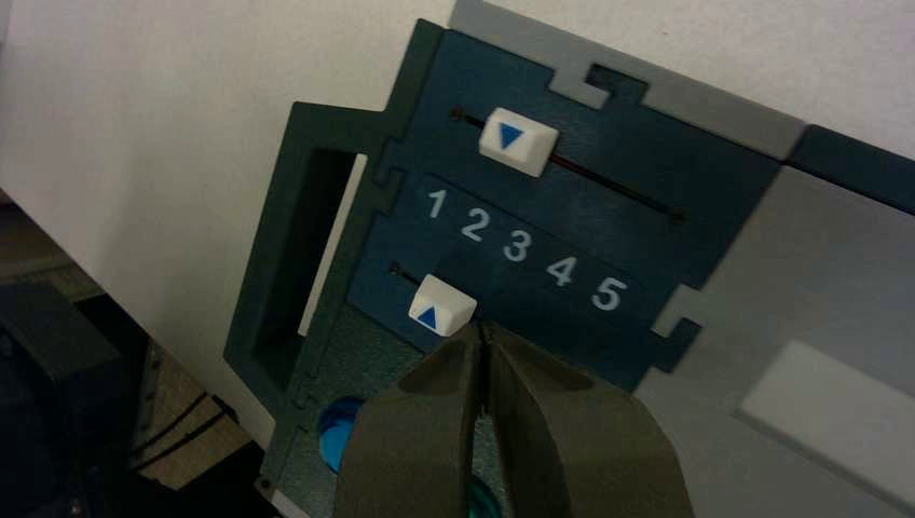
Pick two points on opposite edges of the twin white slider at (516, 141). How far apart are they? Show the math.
Actual size ≈ 2.0 cm
Opposite edges: (484, 128), (550, 155)
Apparent size = √((550 − 484)² + (155 − 128)²) = 71 px
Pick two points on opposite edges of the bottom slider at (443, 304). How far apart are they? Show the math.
Actual size ≈ 1.5 cm
Opposite edges: (429, 329), (453, 287)
Apparent size = √((453 − 429)² + (329 − 287)²) = 48 px
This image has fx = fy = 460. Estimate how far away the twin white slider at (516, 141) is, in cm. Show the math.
Distance from the camera = focal length × actual size ÷ apparent size = 460 × 2.0 ÷ 71 = 13.0 cm
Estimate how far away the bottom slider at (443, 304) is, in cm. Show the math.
Distance from the camera = focal length × actual size ÷ apparent size = 460 × 1.5 ÷ 48 = 14.4 cm
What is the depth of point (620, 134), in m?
0.125
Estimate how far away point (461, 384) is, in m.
0.093
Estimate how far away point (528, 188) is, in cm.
13.7
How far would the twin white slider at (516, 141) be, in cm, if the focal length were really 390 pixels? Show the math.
Distance from the camera = focal length × actual size ÷ apparent size = 390 × 2.0 ÷ 71 = 11.0 cm
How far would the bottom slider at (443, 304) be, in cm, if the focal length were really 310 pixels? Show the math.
Distance from the camera = focal length × actual size ÷ apparent size = 310 × 1.5 ÷ 48 = 9.7 cm
